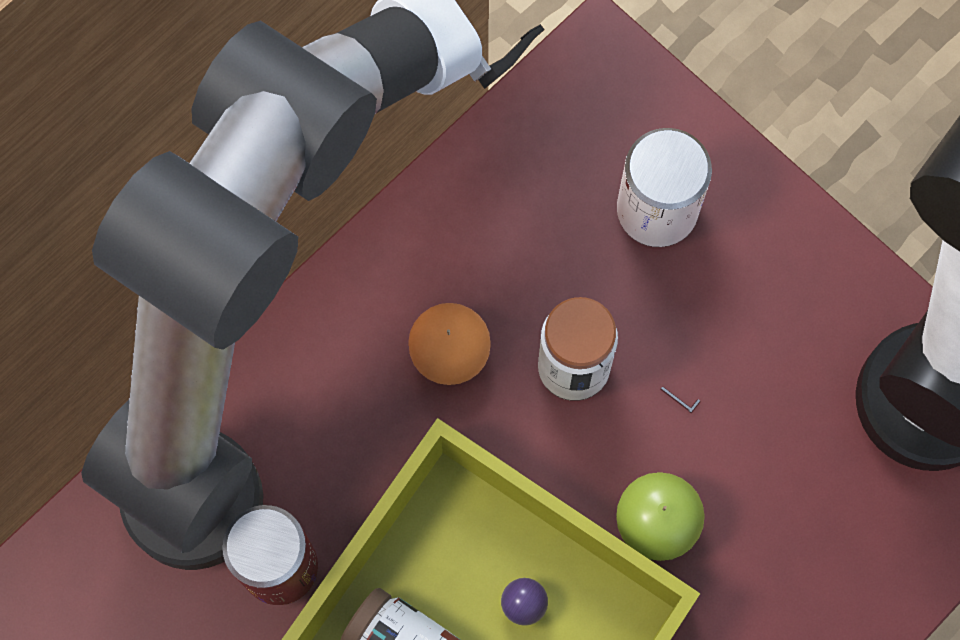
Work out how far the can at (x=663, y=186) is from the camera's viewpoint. 155 centimetres
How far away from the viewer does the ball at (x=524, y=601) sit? 152 centimetres
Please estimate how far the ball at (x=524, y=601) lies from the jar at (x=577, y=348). 22 centimetres
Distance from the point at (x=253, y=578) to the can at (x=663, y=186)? 47 centimetres
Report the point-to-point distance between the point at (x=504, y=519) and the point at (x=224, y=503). 26 centimetres
